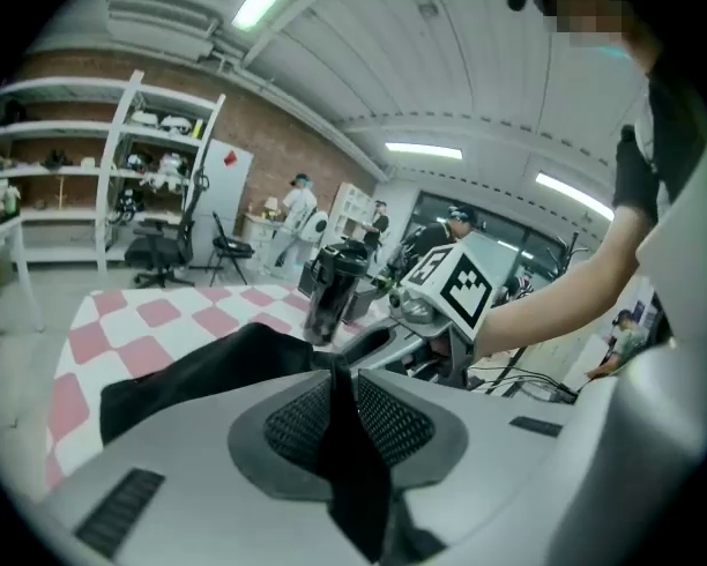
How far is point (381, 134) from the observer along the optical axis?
2.587 meters

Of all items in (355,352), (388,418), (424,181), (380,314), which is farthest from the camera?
(424,181)

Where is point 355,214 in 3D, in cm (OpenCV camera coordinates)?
(4.7, -161.0, 392.8)

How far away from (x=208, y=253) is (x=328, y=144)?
2.809 metres

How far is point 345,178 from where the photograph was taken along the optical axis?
3.481 m

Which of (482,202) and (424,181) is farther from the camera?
(424,181)

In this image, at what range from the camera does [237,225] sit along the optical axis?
2.362 metres

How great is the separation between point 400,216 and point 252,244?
132.72 inches

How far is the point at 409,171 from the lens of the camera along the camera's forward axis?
12.302ft

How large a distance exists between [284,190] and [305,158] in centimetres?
68.3

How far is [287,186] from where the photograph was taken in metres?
2.666

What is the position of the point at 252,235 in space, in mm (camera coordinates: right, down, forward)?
(-1397, -671, 2171)

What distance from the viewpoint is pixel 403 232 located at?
4.091 meters

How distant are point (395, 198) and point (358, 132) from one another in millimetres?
1827

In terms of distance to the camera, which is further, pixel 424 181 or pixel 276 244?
pixel 424 181

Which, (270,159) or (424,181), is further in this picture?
(424,181)

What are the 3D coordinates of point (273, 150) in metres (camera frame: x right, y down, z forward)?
(-1.229, -2.070, 2.184)

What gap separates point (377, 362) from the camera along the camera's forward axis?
143 mm

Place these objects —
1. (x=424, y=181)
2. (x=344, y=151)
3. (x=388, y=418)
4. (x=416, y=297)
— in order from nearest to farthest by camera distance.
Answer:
(x=388, y=418) < (x=416, y=297) < (x=344, y=151) < (x=424, y=181)

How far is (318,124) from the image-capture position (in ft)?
7.042

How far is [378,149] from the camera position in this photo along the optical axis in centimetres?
316.9

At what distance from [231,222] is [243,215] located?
66.1 centimetres

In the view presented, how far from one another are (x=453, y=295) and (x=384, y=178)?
14.750 feet
